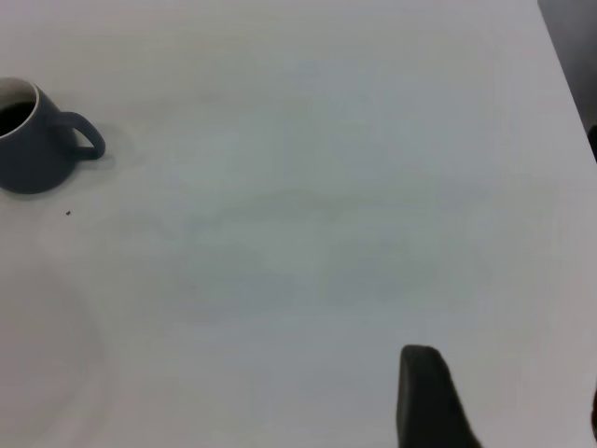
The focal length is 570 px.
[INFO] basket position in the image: Not visible
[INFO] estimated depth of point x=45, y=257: 53 cm
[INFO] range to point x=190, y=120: 61 cm
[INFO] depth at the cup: 52 cm
